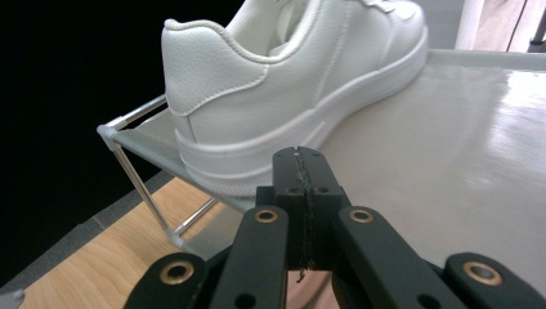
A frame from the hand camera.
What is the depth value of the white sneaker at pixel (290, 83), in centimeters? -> ~14.7 cm
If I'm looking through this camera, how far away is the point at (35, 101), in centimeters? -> ~86.1 cm
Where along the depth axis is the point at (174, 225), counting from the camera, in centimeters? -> ~41.8 cm
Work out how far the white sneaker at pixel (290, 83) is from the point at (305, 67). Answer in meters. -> ~0.013 m
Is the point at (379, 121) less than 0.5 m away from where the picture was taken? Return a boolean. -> True
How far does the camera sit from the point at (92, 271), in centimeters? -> ~38.1 cm
